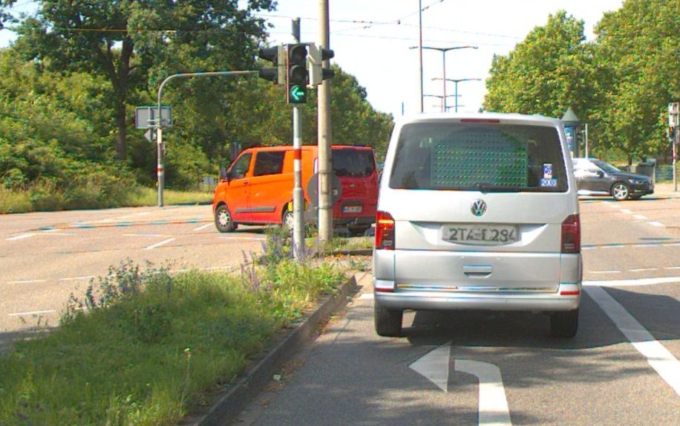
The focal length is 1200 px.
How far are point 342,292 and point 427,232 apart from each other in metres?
3.73

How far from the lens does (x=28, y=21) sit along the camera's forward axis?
206ft

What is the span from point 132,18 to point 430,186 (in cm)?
5674

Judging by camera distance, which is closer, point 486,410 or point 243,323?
point 486,410

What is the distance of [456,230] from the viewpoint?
32.2ft

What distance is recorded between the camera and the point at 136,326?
353 inches

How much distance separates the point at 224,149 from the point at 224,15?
12.7 metres

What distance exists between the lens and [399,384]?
8.46 metres

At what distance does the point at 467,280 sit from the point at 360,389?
180cm

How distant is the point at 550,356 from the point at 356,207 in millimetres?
16706

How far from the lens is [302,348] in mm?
10169

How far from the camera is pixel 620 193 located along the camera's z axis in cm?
4234

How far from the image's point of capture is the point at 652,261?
1894 cm

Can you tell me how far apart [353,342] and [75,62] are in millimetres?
67010

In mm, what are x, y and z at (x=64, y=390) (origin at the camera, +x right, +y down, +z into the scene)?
(-1481, 917, 6837)

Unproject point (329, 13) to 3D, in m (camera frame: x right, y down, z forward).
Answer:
(-0.17, -3.18, 20.16)

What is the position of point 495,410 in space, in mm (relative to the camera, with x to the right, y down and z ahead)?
(968, 1172, 7489)

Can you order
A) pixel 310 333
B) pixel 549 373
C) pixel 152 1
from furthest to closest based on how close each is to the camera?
pixel 152 1, pixel 310 333, pixel 549 373

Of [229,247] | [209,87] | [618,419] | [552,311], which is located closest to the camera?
[618,419]

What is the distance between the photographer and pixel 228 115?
7054cm

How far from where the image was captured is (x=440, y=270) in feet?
32.2

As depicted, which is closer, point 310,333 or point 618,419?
point 618,419

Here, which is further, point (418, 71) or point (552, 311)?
point (418, 71)
